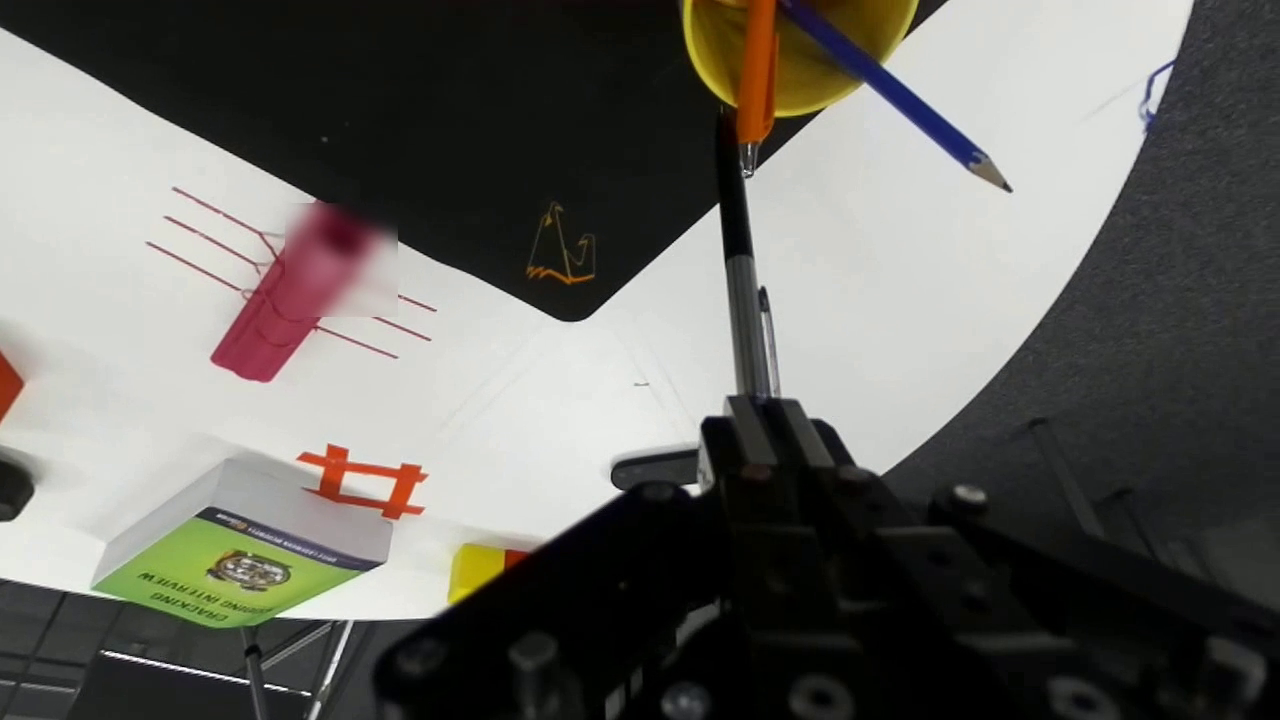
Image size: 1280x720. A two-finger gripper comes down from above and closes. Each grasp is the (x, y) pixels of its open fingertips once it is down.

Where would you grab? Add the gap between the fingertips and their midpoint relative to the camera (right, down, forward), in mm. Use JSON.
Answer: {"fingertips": [[245, 288], [332, 327]], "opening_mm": 58, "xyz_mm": [-228, -34, 460]}

